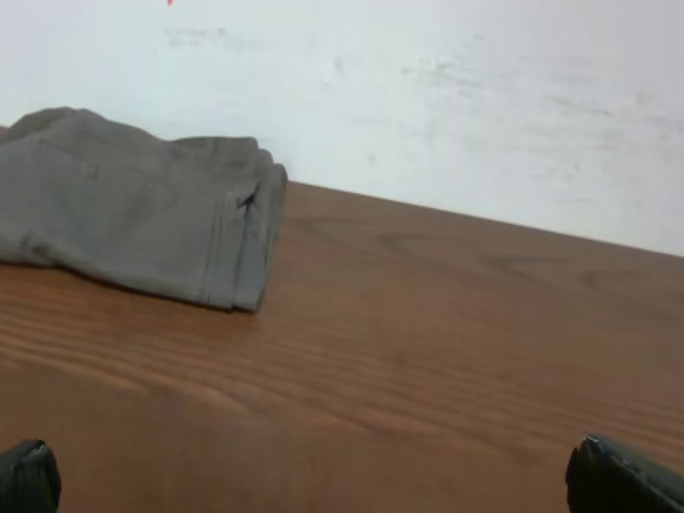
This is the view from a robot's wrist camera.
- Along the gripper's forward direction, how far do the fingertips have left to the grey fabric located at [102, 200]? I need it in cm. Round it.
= 34
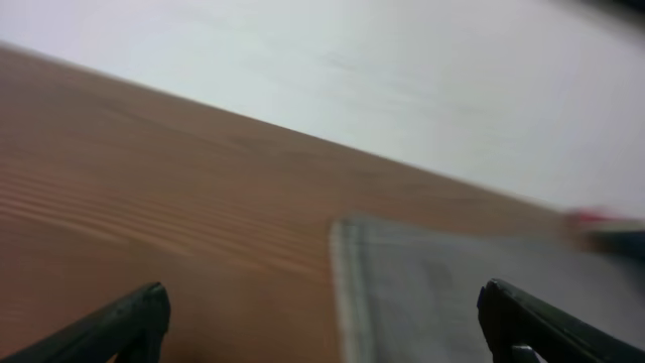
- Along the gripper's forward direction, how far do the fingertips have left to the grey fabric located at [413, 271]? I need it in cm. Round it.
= 24
